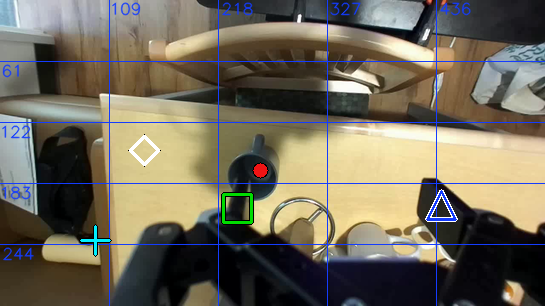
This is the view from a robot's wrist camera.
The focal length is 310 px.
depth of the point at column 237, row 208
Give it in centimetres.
12.6cm

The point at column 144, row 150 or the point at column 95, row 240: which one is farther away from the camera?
The point at column 95, row 240

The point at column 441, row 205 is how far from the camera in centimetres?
13.9cm

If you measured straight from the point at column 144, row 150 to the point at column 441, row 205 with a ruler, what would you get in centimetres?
62.8cm

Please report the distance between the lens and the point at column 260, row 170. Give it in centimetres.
63.0cm

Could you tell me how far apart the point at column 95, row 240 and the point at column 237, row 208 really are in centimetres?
116.7cm

